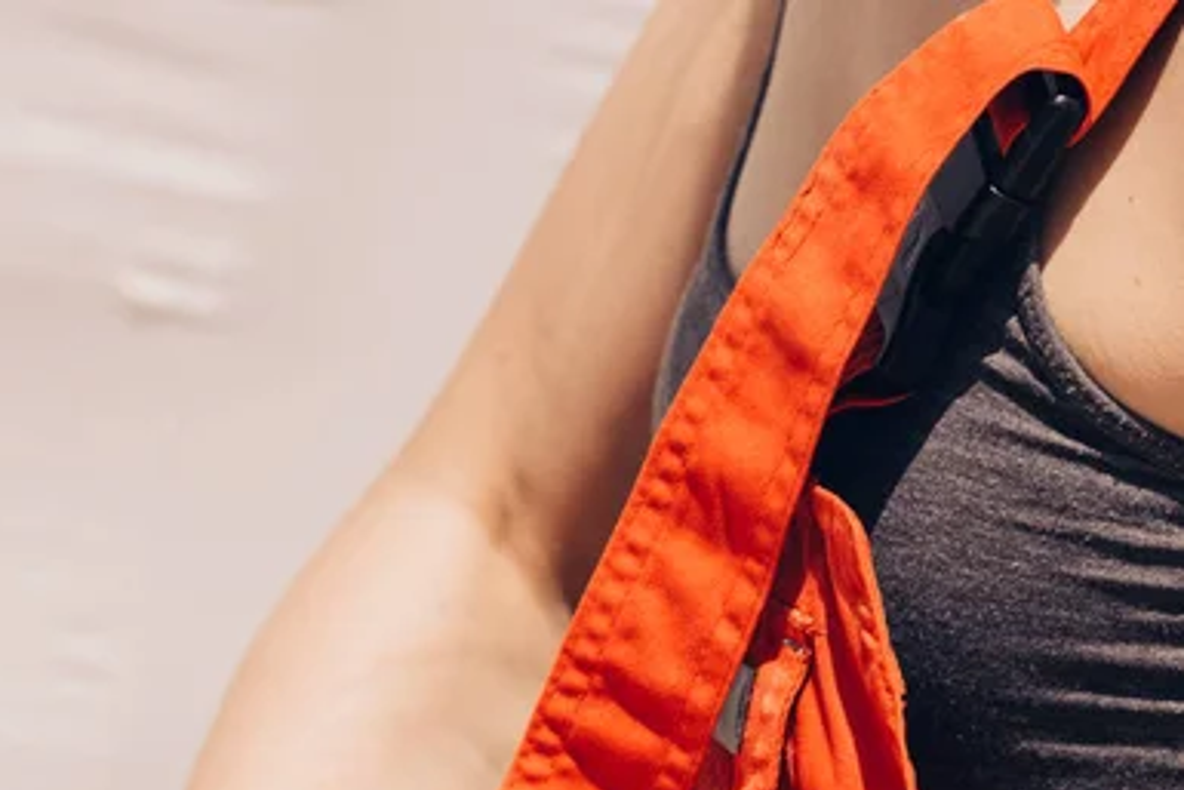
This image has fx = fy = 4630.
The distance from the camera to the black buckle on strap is four feet.
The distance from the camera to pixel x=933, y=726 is four feet.
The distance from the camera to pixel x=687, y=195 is five feet.
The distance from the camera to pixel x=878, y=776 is four feet.
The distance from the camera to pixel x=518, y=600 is five feet.
